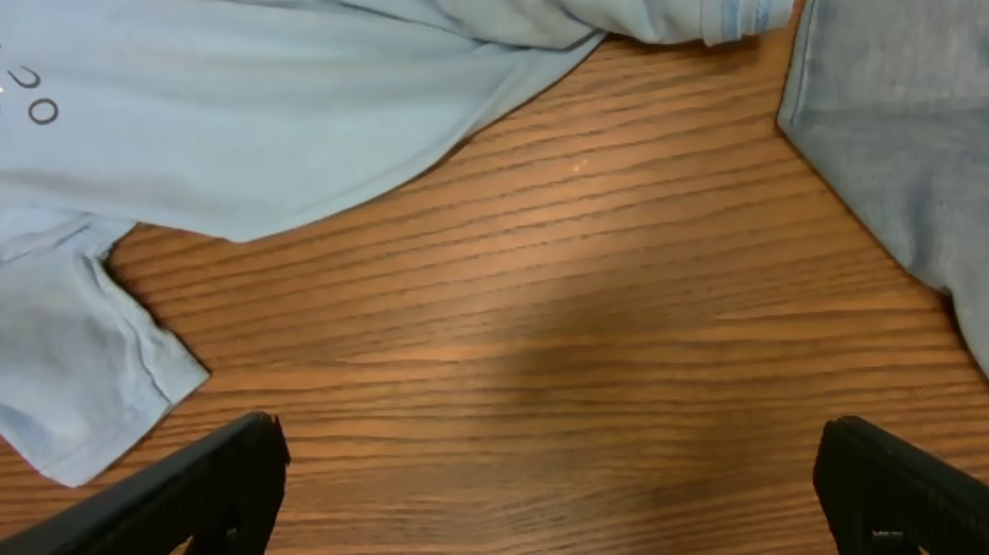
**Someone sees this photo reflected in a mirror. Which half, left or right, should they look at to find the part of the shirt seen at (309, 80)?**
Right

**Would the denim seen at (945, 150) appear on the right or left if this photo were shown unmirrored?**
Right

